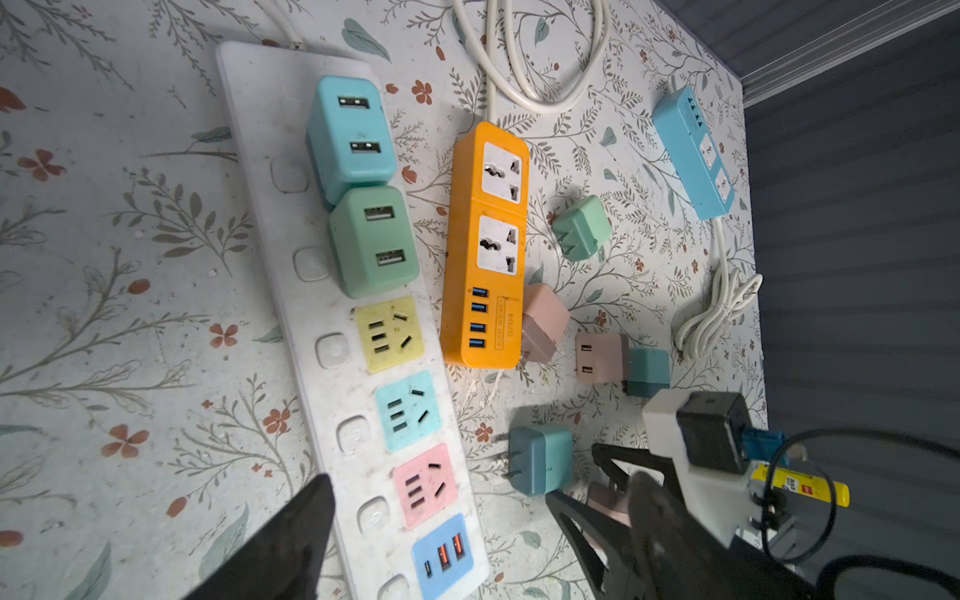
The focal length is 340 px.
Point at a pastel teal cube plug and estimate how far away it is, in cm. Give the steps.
Pixel: (581, 228)
Endpoints: (572, 205), (593, 254)
Size in pixels = √((593 − 572)² + (254 − 205)²) = 53 px
True size ≈ 4.4 cm
Depth = focal length × true size ÷ size in pixels = 340 × 4.4 ÷ 53 = 28.2 cm
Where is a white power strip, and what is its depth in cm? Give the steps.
Pixel: (271, 78)
Endpoints: (284, 333), (429, 300)
Size in pixels = √((429 − 284)² + (333 − 300)²) = 149 px
True size ≈ 7.6 cm
Depth = focal length × true size ÷ size in pixels = 340 × 7.6 ÷ 149 = 17.3 cm
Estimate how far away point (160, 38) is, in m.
0.17
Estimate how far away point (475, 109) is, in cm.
26.9
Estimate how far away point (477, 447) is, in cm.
24.8
